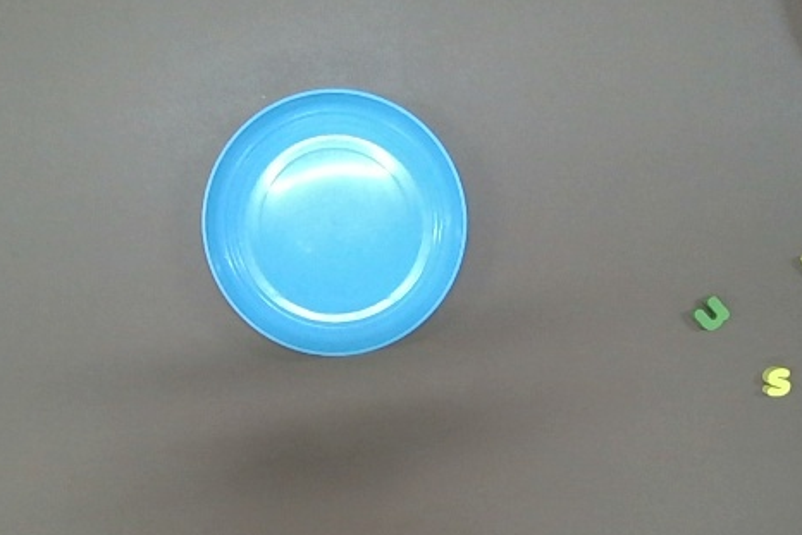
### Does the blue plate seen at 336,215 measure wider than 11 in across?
No

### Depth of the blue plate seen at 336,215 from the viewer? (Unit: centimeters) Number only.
51

